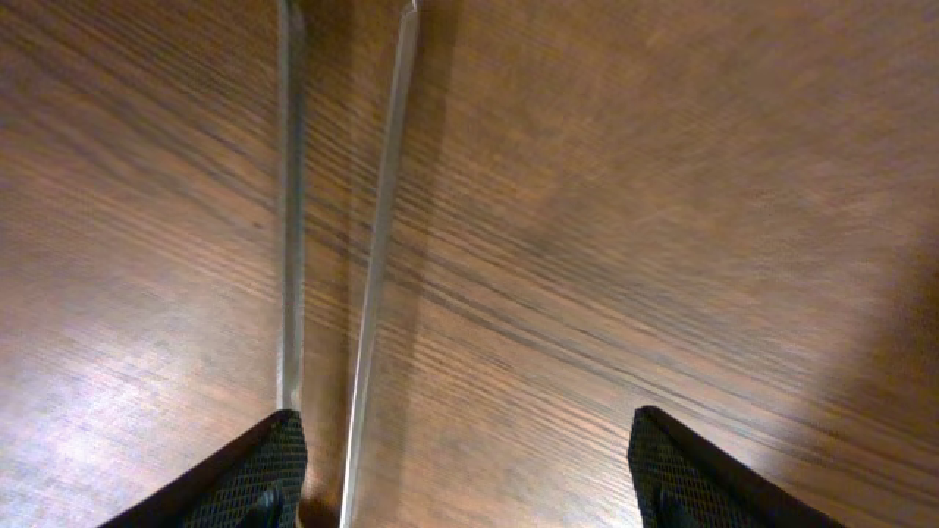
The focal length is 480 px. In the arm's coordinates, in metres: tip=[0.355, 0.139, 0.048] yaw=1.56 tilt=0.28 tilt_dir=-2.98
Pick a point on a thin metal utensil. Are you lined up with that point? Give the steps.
Thin metal utensil: at (354, 462)
Where the gripper would land: (478, 336)
Gap right in the image ≈ -0.043 m
Gap up in the image ≈ -0.046 m
Image right, in the arm's axes = (cos(yaw), sin(yaw)) = (cos(1.56), sin(1.56)) = (0.011, 1.000)
Image up, in the arm's axes = (-sin(yaw), cos(yaw)) = (-1.000, 0.011)
Move = gap right × image right + gap up × image up = -0.043 × (0.011, 1.000) + (-0.046) × (-1.000, 0.011) = (0.046, -0.044) m
Goal = tip + move = (0.355, 0.139) + (0.046, -0.044) = (0.401, 0.095) m
Length of the move = √(0.046² + (-0.044)²) = 0.064 m
Lined up (within 0.02 m)? 0.064 ≥ 0.02, so no
